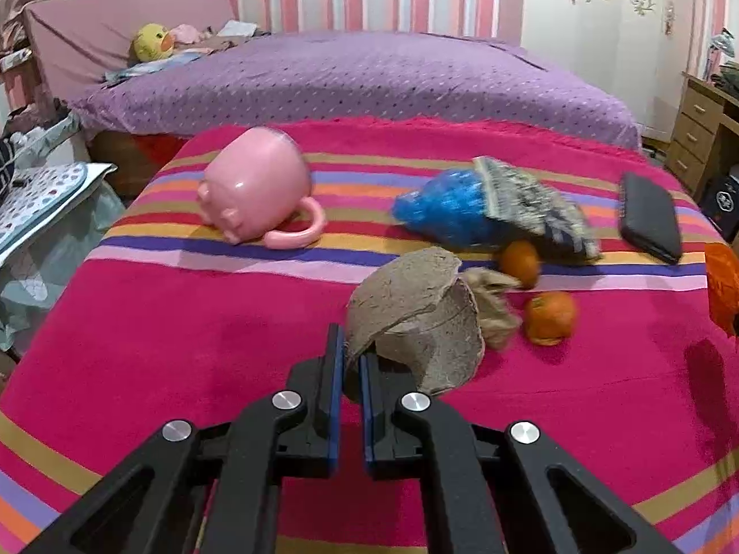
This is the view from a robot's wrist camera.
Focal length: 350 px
The pink mug is the destination. Which way should the dark case seen at 648,222 be pushed: left or right?

left

Is the pink mug too wide to fit in the gripper, which opens to 60 mm? Write 1 for yes and 0 for no.

1

